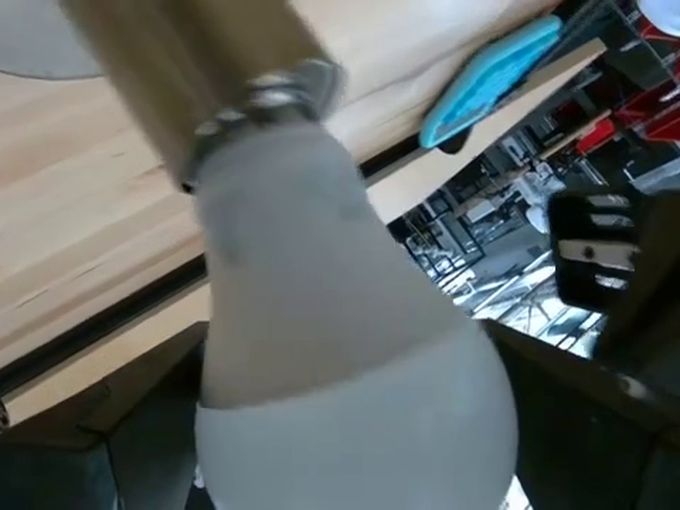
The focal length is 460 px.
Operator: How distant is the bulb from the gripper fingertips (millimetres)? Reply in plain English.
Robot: I estimate 41 millimetres.
